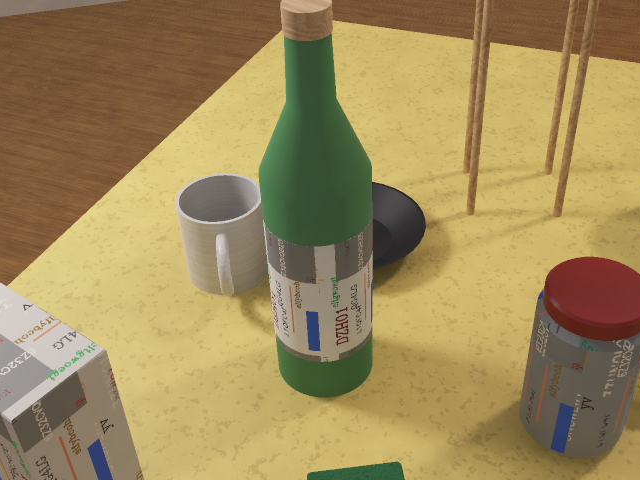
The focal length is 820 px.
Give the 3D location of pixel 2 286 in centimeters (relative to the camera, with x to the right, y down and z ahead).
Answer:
(-19.5, 2.9, 50.4)

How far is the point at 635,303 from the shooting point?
0.509m

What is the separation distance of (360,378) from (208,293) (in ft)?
0.569

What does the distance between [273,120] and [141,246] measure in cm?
25.9

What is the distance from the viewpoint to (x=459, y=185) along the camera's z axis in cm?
84.6

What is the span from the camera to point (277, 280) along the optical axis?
1.888ft

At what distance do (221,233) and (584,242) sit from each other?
1.116ft

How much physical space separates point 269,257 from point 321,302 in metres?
0.048

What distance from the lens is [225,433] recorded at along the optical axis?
60.8 cm

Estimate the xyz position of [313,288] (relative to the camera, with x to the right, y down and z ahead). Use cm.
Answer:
(-0.4, 3.3, 56.1)

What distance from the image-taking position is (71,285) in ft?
2.452

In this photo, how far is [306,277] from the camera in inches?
21.88

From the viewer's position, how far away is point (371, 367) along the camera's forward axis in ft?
2.136

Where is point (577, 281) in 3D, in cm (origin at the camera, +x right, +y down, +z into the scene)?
(16.6, 2.7, 52.7)

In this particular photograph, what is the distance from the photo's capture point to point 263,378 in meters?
0.649

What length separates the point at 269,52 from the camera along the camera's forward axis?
1109mm

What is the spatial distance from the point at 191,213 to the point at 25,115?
227.2 cm
